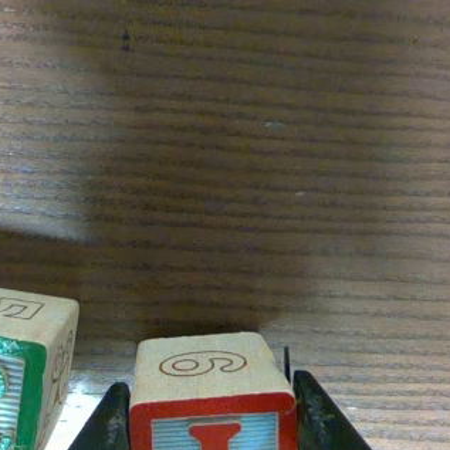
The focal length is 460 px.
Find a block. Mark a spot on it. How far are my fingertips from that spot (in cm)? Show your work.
Where the fingertips would meet: at (198, 423), depth ≈ 9.5 cm
Block: at (212, 409), depth ≈ 7.9 cm
Ahead = object depth − fingertip depth = 7.9 − 9.5 = -1.6 cm
Right of the fingertips ≈ 0.2 cm
Down from the fingertips ≈ -0.8 cm
Straight-line distance = √(ahead² + right² + down²) = √((-1.6)² + 0.2² + (-0.8)²) = 1.8 cm
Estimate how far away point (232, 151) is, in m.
0.109
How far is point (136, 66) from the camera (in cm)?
10.4
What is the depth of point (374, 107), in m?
0.109
